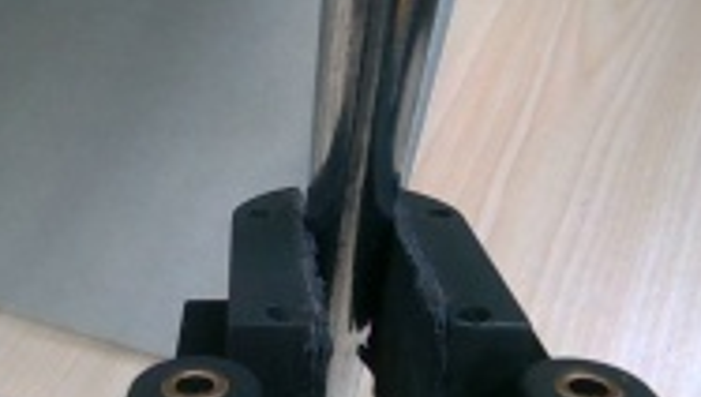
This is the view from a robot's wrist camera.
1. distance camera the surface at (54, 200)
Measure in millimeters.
241 mm.
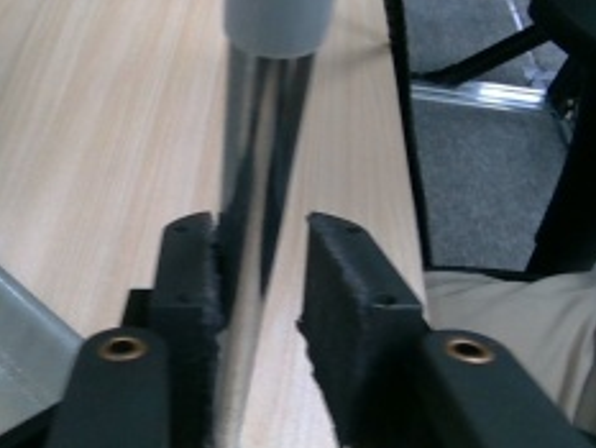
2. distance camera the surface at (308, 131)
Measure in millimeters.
304 mm.
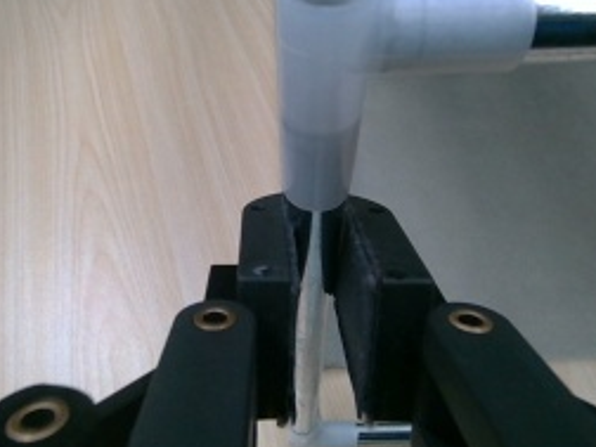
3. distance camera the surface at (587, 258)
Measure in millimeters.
266 mm.
